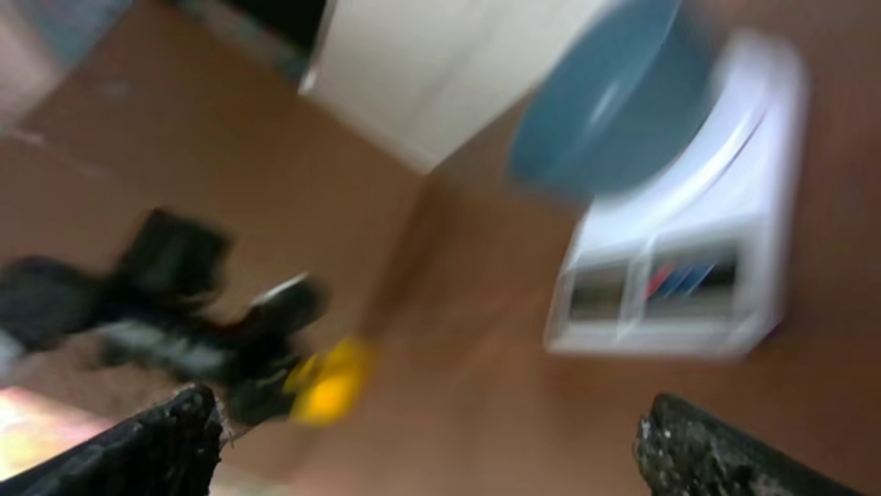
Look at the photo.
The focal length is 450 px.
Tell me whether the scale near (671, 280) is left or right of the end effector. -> right
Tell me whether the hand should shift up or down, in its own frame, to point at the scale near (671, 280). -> down
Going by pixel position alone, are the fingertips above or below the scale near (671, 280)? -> below
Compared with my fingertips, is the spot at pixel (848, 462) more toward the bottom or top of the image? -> bottom
